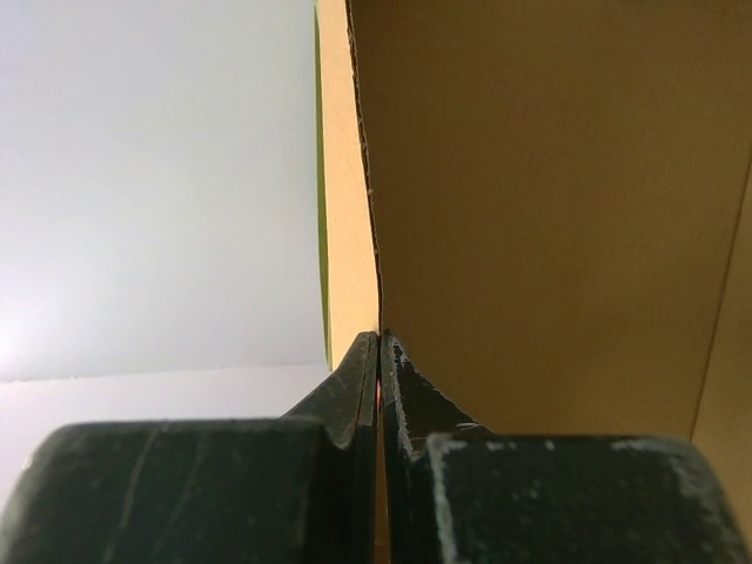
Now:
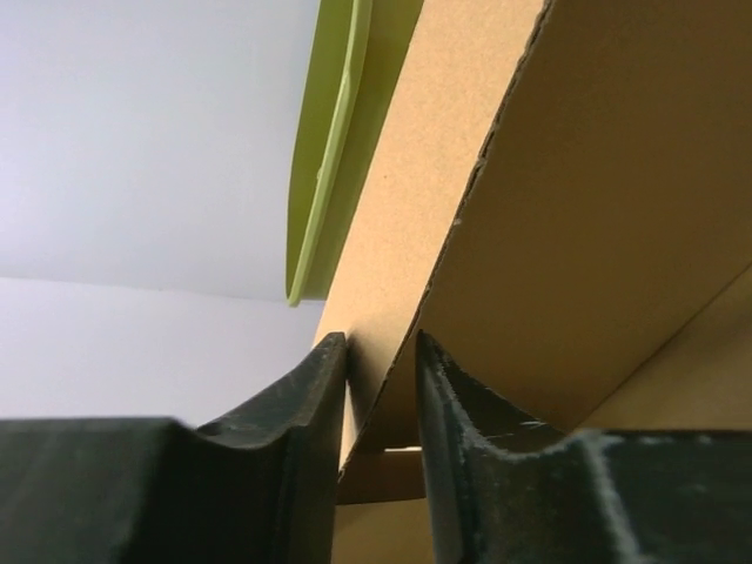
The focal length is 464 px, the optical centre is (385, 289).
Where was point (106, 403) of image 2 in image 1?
hidden
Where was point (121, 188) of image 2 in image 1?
[170, 281]
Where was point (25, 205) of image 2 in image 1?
[92, 311]
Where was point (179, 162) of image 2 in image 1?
[216, 249]
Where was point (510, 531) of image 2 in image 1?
on the gripper
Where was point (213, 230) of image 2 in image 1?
[257, 305]
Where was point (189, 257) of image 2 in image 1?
[241, 333]
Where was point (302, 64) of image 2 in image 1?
[309, 141]
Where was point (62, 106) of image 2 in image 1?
[111, 221]
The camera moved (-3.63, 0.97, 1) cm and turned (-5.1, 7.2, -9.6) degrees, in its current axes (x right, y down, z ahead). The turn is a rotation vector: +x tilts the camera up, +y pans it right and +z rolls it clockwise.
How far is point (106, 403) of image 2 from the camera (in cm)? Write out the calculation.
Match in image 1: hidden, so can't triangulate
Depth ≈ 80.9 cm
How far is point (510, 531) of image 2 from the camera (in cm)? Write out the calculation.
Match in image 1: it moves with the camera, so can't triangulate
Depth ≈ 5.1 cm
